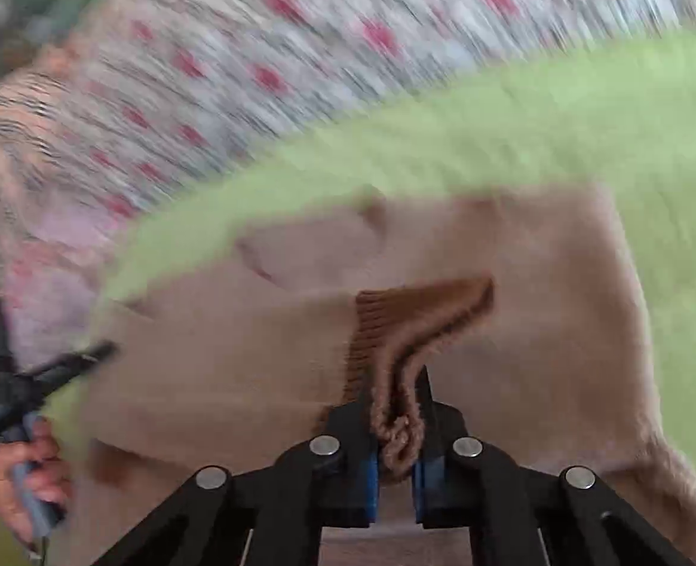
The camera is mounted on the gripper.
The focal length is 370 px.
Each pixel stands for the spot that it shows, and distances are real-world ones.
The distance of the spot at x=394, y=202 from the spot at x=134, y=274 is about 43.5 cm.
The vector from the spot at x=121, y=283 to the spot at x=337, y=469 has a length of 59.4 cm.
Depth comparison of the spot at x=337, y=469 and the spot at x=410, y=364: the farther is the spot at x=410, y=364.
For the spot at x=121, y=283 versus the spot at x=394, y=202, the deeper object is the spot at x=121, y=283.
The photo places the spot at x=134, y=274 at a depth of 51.8 cm.
The photo places the spot at x=621, y=16 at a depth of 24.7 cm.
